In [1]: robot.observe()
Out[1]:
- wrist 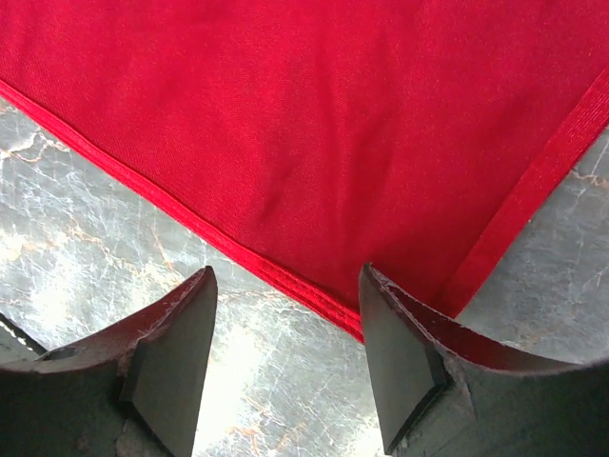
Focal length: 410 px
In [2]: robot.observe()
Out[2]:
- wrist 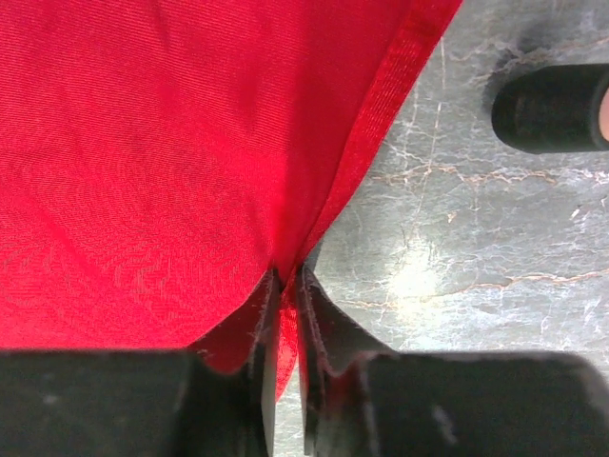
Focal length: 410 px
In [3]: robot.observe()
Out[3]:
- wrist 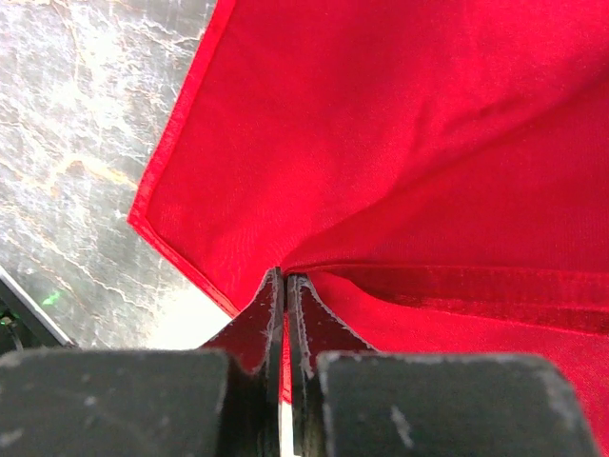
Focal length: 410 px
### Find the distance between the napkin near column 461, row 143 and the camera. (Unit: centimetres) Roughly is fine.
17cm from the camera.

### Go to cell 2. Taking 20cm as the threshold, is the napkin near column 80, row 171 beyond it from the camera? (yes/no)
no

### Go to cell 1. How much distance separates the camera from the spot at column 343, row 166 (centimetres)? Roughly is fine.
It's roughly 15cm from the lens.

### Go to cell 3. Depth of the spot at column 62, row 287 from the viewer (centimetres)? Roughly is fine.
About 31cm from the camera.

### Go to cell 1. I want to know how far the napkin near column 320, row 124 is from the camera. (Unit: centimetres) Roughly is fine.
I'd say 15cm.

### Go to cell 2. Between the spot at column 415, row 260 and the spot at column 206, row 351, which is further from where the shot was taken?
The spot at column 415, row 260 is further.

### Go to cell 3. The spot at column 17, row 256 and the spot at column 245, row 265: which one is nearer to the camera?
The spot at column 245, row 265 is closest.

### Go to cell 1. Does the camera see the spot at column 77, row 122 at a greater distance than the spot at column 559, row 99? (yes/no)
yes

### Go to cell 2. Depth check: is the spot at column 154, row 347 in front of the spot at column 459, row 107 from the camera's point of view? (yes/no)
no

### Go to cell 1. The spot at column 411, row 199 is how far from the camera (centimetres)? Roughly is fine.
14cm from the camera.

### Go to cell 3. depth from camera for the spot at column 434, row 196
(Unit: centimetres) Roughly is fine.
Around 16cm.

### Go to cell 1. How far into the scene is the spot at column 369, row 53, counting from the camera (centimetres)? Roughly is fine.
Roughly 14cm.

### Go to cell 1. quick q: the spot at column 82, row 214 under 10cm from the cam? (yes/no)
no

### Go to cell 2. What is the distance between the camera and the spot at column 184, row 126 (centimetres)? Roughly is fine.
Roughly 11cm from the viewpoint.

